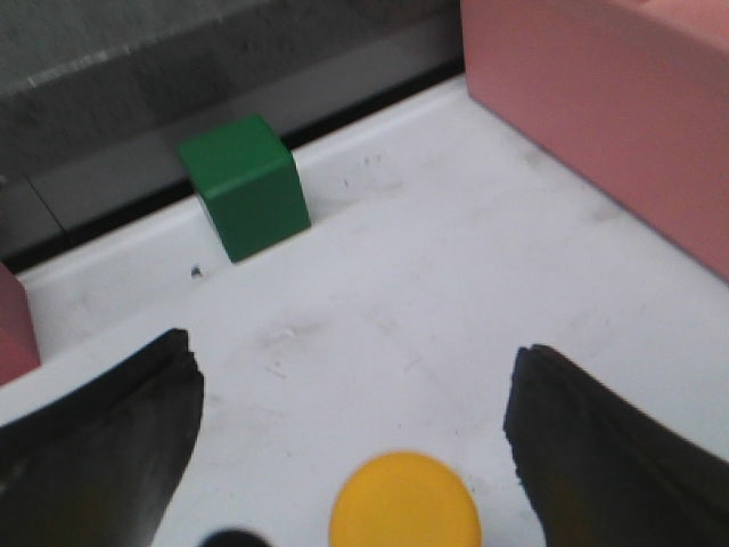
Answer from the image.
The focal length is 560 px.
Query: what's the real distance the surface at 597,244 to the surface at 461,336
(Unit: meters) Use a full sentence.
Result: The surface at 597,244 and the surface at 461,336 are 0.089 meters apart.
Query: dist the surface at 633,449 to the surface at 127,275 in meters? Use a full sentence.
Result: In the real scene, the surface at 633,449 and the surface at 127,275 are separated by 0.284 meters, point to point.
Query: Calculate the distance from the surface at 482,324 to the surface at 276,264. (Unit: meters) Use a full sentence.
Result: The estimated distance from the surface at 276,264 to the surface at 482,324 is 0.113 meters.
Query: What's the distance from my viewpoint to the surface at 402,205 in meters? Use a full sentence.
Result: The camera is separated from the surface at 402,205 by 0.321 meters.
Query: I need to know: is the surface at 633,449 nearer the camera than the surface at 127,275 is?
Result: yes
